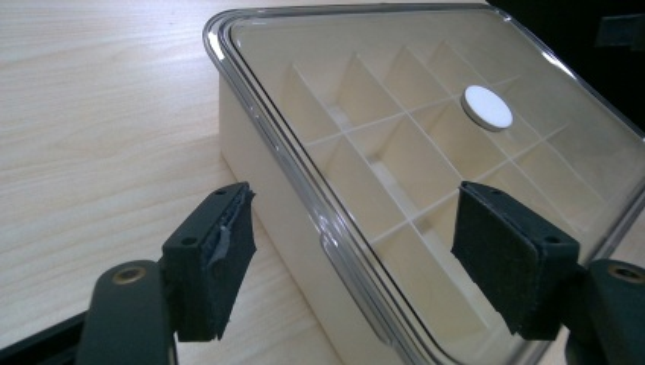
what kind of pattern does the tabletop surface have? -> Pale wood grain
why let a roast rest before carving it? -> Resting helps the meat hold on to its juices, so less runs out when you cut it.
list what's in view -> A cream compartment box with a clear lid, a small round white piece on the lid, two black gripper fingers and a light wood table.
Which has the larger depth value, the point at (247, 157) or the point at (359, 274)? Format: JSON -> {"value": "point at (247, 157)"}
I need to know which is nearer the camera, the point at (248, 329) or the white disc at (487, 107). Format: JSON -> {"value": "point at (248, 329)"}
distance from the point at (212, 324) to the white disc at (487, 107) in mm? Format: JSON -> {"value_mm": 202}
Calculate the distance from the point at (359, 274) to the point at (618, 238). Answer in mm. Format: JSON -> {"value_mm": 162}
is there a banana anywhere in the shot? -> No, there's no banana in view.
